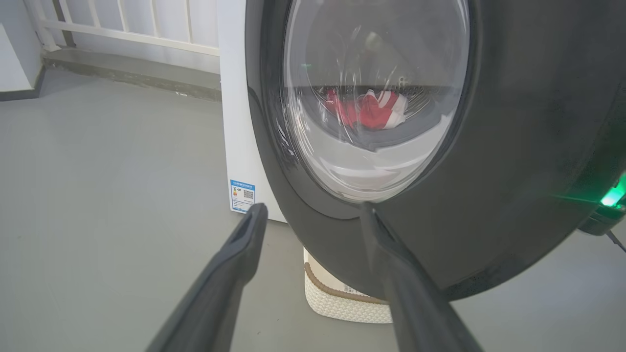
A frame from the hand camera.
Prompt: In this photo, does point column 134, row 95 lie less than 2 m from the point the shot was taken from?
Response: yes

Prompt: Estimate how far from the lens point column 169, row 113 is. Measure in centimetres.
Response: 113.1 cm or so.

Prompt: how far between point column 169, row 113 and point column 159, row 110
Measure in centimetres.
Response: Looks like 6.6 cm.

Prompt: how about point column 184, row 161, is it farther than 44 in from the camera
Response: no

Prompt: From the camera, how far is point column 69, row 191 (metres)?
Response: 0.687 m or so.

